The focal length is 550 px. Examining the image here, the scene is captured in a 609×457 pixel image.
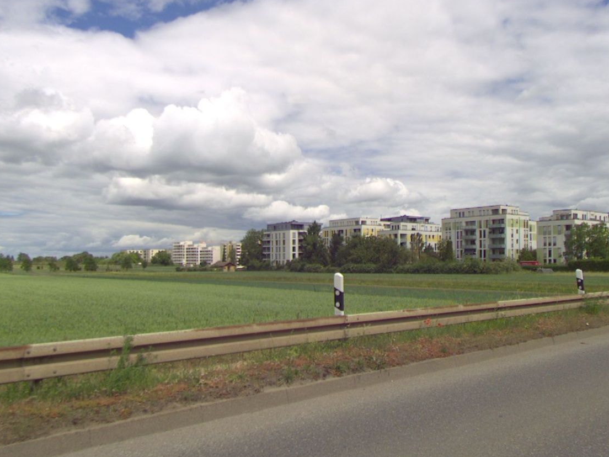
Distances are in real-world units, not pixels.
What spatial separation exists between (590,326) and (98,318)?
16.0m

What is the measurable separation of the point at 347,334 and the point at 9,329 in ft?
48.5

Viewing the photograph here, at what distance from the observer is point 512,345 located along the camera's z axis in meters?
8.45

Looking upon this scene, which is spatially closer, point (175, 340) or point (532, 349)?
point (532, 349)

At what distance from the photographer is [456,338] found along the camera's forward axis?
8016 millimetres

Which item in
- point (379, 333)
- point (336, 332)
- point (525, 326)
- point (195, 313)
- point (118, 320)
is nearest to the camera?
point (336, 332)

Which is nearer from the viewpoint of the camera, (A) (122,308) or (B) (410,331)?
(B) (410,331)

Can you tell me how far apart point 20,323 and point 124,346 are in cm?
825

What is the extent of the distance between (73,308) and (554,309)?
21102 millimetres

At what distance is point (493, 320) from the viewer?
30.8 feet

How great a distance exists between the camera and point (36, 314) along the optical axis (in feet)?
71.7

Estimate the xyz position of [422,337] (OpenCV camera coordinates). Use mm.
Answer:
(1675, 1501, 7817)

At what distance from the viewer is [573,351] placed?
28.2ft

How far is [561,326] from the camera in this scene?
9.88 m

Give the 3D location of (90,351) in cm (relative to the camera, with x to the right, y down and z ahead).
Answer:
(-484, 268, 1213)

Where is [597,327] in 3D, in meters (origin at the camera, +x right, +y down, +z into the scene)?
(5.63, 1.84, 10.64)

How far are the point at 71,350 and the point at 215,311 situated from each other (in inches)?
428

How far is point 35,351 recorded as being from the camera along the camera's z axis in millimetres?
11768

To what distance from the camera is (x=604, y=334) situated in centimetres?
1062

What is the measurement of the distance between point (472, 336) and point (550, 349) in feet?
4.95

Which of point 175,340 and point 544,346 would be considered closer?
point 544,346

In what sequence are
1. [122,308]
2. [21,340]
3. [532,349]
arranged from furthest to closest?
[122,308]
[21,340]
[532,349]

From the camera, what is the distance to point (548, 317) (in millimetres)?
10267
